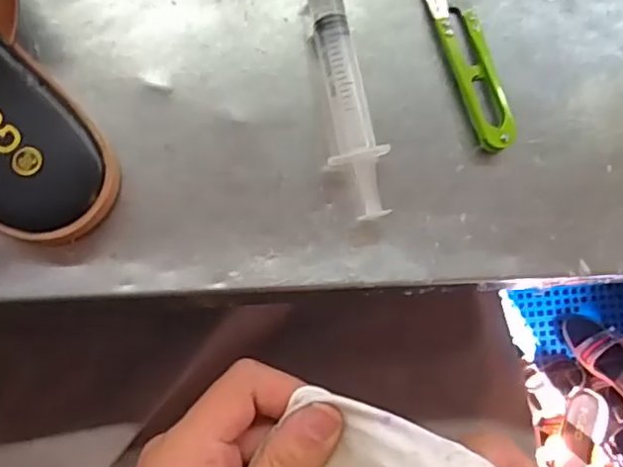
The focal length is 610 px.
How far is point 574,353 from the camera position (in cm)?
104.3

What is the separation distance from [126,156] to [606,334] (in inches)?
39.15

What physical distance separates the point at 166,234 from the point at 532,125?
181 mm

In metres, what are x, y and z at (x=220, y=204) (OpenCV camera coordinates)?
(-0.040, -0.013, 0.271)

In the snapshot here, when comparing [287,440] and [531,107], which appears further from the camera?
[531,107]

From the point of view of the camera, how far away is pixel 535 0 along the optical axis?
302 millimetres

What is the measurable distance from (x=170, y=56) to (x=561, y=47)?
0.622 feet

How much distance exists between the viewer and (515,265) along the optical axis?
0.936ft

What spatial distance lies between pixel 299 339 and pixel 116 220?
0.171 metres

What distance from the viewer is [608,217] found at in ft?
0.969

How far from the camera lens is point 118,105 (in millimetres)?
268

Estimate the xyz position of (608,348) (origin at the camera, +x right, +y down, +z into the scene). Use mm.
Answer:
(512, 199, 1030)

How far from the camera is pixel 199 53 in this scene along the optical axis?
0.276 m

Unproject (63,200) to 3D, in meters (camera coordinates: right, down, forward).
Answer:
(-0.100, -0.013, 0.248)

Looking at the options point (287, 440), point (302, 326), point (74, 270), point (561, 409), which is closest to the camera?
point (287, 440)

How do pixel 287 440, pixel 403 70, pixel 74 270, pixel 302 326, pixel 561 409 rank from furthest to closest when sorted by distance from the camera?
pixel 561 409, pixel 302 326, pixel 403 70, pixel 74 270, pixel 287 440

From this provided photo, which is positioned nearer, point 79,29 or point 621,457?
point 79,29

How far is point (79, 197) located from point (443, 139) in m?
0.165

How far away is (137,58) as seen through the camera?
273 mm

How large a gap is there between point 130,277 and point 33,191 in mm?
51

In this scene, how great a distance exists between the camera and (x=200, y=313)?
0.389 metres

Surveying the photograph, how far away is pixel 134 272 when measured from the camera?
0.865ft

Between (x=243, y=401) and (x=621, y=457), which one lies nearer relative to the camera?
(x=243, y=401)
